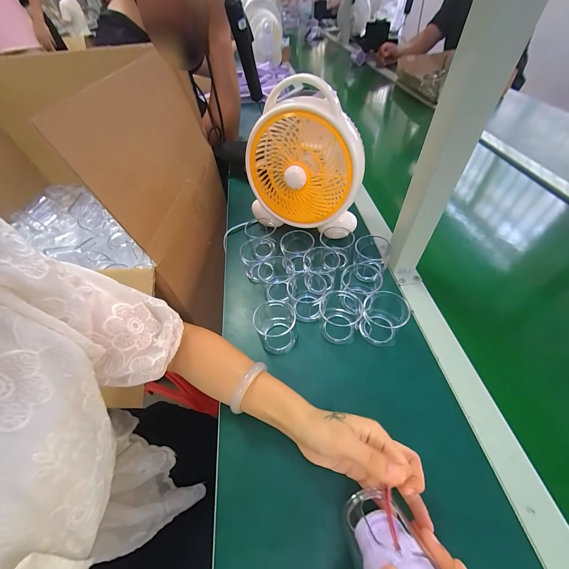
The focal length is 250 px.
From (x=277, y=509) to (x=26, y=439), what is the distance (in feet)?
0.754

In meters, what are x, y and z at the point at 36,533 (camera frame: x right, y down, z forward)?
(-0.173, 0.174, 0.176)

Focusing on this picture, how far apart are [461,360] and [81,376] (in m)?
0.435

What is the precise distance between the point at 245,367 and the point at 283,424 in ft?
0.279

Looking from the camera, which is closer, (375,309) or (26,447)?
(26,447)

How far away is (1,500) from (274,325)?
0.299 m

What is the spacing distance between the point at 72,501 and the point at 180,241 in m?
0.354

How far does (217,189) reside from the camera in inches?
25.73

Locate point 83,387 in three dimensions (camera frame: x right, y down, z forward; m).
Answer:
(-0.185, 0.095, 0.232)

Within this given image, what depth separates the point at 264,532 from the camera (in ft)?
0.826

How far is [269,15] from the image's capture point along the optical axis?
1272mm

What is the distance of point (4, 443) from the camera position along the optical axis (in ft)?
0.558

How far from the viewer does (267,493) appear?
27.0cm

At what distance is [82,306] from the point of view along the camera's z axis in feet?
0.741

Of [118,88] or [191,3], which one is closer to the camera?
[118,88]

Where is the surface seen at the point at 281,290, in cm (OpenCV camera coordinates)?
(-0.5, 1.0, 44.2)

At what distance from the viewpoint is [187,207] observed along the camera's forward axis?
483 mm

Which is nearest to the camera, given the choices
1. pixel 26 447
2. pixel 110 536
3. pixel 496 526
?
pixel 26 447

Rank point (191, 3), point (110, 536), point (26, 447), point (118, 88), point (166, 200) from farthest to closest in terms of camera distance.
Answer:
point (191, 3), point (166, 200), point (118, 88), point (110, 536), point (26, 447)

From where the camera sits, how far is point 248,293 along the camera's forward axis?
0.450 metres

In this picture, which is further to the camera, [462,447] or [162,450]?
[162,450]

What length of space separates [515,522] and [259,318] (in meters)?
0.350

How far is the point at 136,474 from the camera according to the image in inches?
12.89
